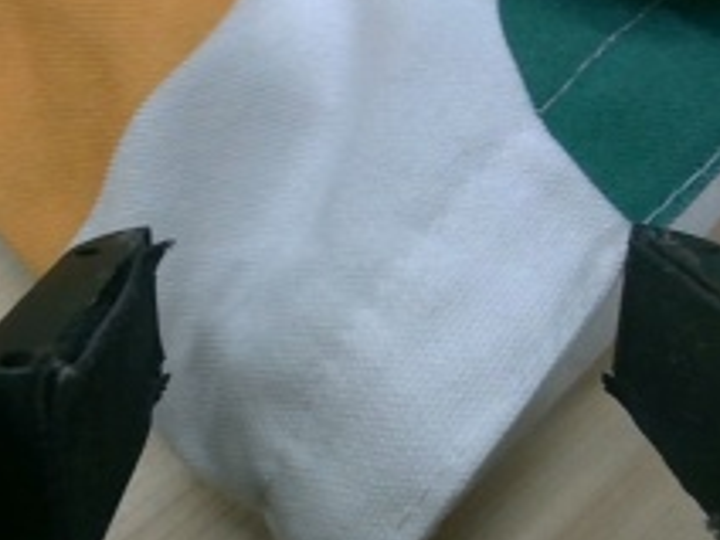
> Distance between point <266, 191> and point <5, 402> please
Answer in centimeters. Use a full sentence.
A string stretched from point <266, 191> to point <5, 402> would measure 7.4 cm.
> So how far away from us is point <460, 49> in this picture? Answer in centimeters. Use a full sentence.
Seen from the camera, point <460, 49> lies at a depth of 14.6 cm.
> When you look at this photo, can you tell me which of the two, point <286, 443> or point <507, 473>, is positioned farther away from the camera that took it? Use a full sentence.
In this photo, of point <286, 443> and point <507, 473>, the more distant one is point <507, 473>.
> Can you tell if point <266, 191> is more than 5.7 cm away from the camera? (Y/N)
Y.
> How far is point <5, 402> from me, looking through this camera? Answer in centimeters. Tell me briefly.
Measured from the camera, point <5, 402> is 6.4 cm away.
> Give me the depth of point <358, 103>. Answer in centimeters. Tell me briefly.
Point <358, 103> sits 14.1 cm from the camera.
> distance from camera to point <42, 538>? Answer in centimeters. Tell me briefly.
The picture puts point <42, 538> at a depth of 6.7 cm.
> Compute the norm of the vector from point <507, 473> to point <42, 538>. Answer in centimeters. Use a full sentence.
The direct distance between point <507, 473> and point <42, 538> works out to 8.0 cm.
